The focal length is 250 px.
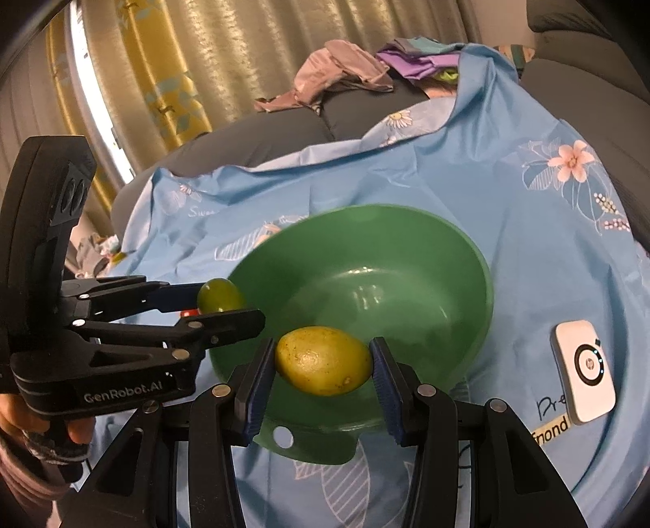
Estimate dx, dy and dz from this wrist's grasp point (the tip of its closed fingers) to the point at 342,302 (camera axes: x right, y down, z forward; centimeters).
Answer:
(1.8, -1.3, 12.2)

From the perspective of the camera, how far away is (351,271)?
266 mm

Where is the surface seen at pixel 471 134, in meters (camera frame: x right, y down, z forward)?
(0.336, -0.327, 0.425)

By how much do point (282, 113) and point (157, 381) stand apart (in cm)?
66.0

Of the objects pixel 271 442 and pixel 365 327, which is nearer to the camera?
pixel 271 442

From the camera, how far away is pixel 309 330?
0.374ft

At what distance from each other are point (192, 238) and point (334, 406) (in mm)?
443

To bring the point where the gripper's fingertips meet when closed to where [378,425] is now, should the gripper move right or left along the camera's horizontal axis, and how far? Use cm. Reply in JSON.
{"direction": "right", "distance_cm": 2.2}

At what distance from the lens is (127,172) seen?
85.1 cm

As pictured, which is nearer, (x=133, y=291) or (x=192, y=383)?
(x=192, y=383)

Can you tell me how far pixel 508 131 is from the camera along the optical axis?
14.82 inches

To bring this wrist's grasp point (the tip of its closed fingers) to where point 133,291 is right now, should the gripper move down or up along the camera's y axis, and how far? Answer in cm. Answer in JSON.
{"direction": "up", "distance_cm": 2.9}

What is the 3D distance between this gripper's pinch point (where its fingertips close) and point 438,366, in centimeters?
9.9

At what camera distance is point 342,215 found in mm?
244

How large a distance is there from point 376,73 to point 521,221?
455 mm

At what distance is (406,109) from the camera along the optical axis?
1.453 ft

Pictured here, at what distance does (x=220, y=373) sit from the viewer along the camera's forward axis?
140 millimetres

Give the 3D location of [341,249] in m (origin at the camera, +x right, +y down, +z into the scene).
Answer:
(0.019, -0.030, 0.259)

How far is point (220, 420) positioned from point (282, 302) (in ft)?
0.621

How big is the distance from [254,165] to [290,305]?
18.02 inches

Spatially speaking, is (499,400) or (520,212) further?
(520,212)

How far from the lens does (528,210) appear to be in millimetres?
283

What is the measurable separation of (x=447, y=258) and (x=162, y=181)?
0.709 meters

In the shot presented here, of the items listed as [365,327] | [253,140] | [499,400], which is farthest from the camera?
[253,140]

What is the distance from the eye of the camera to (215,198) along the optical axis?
0.574m

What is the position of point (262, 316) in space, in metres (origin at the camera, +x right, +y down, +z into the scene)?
(-0.036, 0.022, 0.143)

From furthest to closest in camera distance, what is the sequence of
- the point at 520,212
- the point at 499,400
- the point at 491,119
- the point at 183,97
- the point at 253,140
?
the point at 183,97 → the point at 253,140 → the point at 491,119 → the point at 520,212 → the point at 499,400
